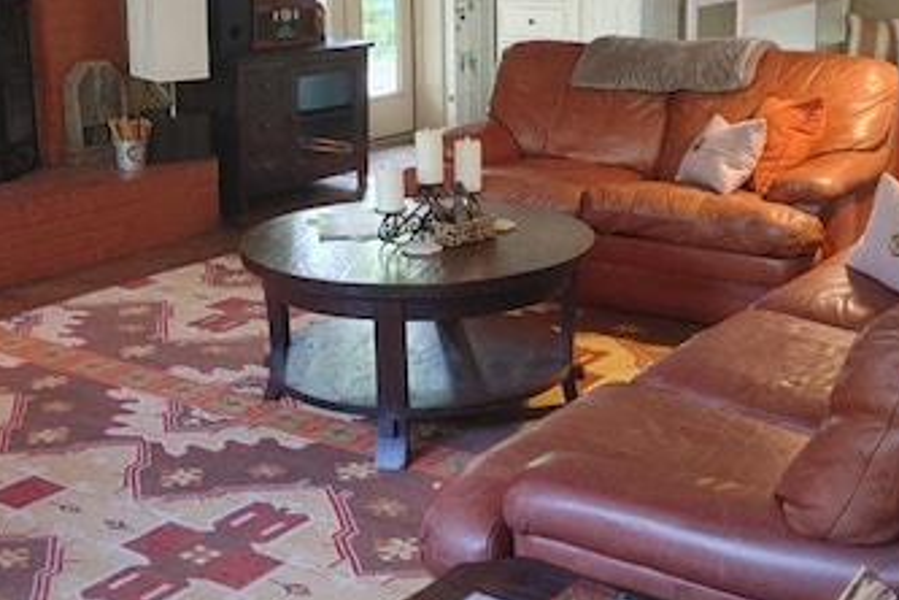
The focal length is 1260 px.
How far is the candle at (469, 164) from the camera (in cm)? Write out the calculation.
Edges: (468, 136), (467, 193)
Physical span ≈ 15.7 cm
Span in pixels = √((468 - 467)² + (193 - 136)²) = 57 px
Distance from the camera = focal length × physical span / span in pixels = 1260 × 15.7 / 57 = 347.1 cm
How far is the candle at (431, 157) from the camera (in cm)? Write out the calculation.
Edges: (428, 128), (430, 185)
Physical span ≈ 16.0 cm
Span in pixels = √((430 - 428)² + (185 - 128)²) = 57 px
Distance from the camera = focal length × physical span / span in pixels = 1260 × 16.0 / 57 = 353.7 cm
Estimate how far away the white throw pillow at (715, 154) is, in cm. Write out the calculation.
Edges: (750, 118), (717, 194)
Physical span ≈ 26.8 cm
Span in pixels = √((750 - 717)² + (194 - 118)²) = 83 px
Distance from the camera = focal length × physical span / span in pixels = 1260 × 26.8 / 83 = 406.8 cm
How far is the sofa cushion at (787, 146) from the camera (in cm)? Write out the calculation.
Edges: (777, 97), (764, 195)
Physical span ≈ 33.2 cm
Span in pixels = √((777 - 764)² + (195 - 97)²) = 99 px
Distance from the camera = focal length × physical span / span in pixels = 1260 × 33.2 / 99 = 422.5 cm
